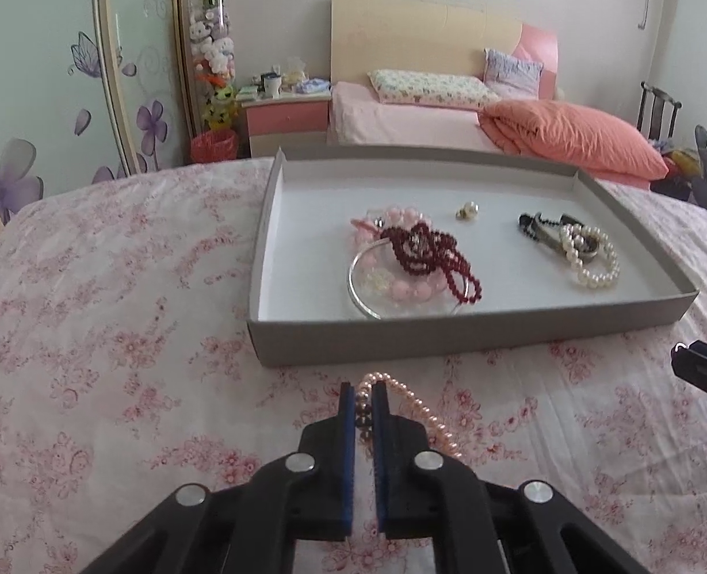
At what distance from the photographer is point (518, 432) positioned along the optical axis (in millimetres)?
149

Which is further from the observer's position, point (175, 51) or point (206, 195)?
point (175, 51)

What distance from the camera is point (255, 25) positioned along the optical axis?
1.572m

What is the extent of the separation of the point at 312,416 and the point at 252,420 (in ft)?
0.094

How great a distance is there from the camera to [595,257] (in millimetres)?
253

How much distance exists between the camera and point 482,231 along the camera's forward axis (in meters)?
0.268

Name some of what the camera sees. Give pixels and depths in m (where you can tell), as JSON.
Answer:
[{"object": "black chain", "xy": [530, 221]}, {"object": "single pearl charm", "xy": [468, 210], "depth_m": 0.275}, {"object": "thin silver bangle", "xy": [359, 294]}, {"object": "pink pearl bracelet", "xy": [421, 408]}, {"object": "dark red bead strand", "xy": [432, 259]}]

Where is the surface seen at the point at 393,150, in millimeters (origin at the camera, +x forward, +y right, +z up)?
(312, 36, 128)

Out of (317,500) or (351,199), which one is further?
(351,199)

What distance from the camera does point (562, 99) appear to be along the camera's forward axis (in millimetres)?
1928

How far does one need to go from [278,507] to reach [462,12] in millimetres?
2361

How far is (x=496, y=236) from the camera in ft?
0.864

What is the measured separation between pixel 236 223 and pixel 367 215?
104mm

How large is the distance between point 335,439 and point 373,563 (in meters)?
0.072

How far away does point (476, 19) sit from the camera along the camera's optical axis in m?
1.590

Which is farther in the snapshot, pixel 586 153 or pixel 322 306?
pixel 586 153

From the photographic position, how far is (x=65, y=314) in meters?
0.194

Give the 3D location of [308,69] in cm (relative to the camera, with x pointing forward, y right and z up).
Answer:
(181.5, -27.4, 130.4)
